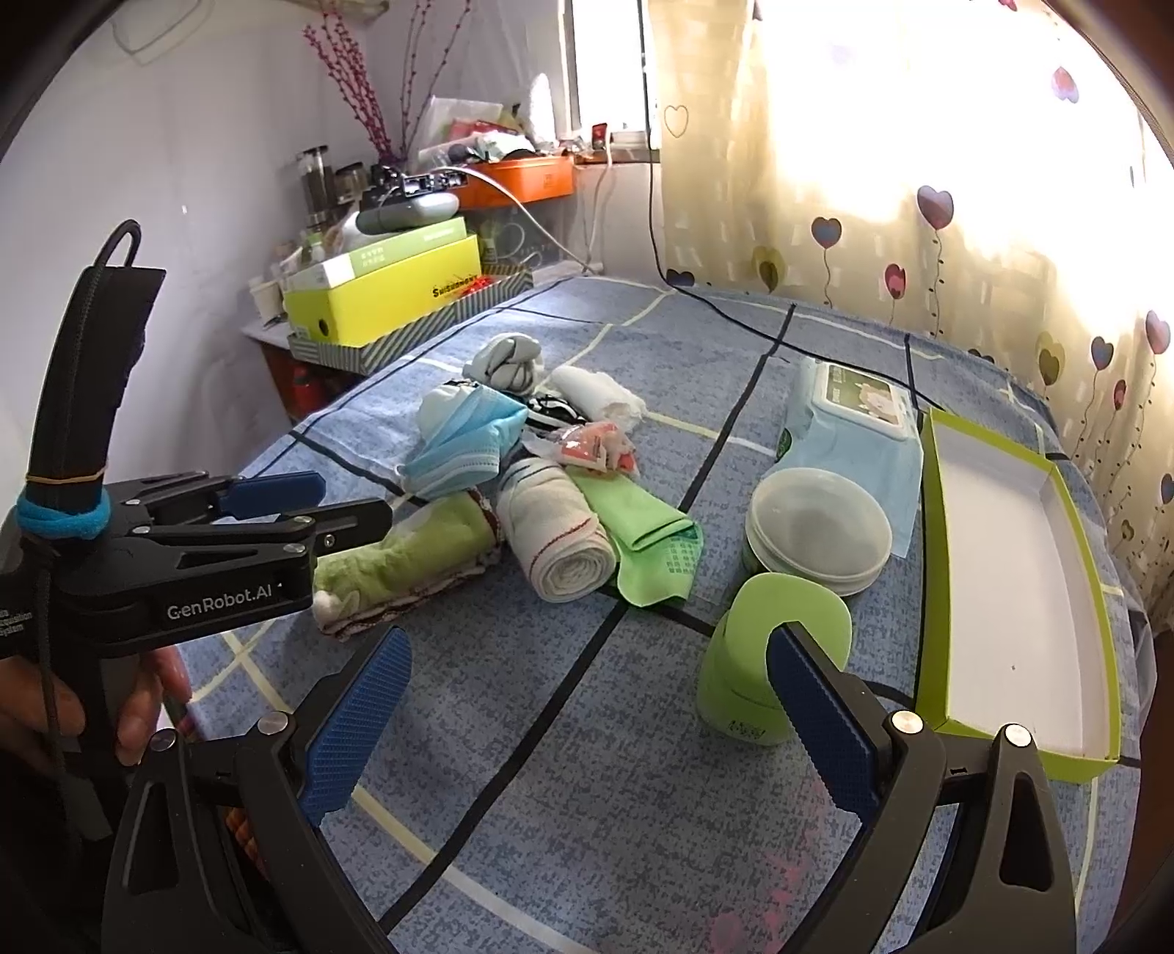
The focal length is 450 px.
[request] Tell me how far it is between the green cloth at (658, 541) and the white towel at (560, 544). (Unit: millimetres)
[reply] About 66 mm, straight-line.
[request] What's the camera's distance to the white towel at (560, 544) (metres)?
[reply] Approximately 0.202 m.
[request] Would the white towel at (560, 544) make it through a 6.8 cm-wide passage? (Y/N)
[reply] Y.
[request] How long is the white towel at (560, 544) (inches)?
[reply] 3.1 in.
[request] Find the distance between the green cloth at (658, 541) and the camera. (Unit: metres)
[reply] Roughly 0.243 m from the viewpoint.
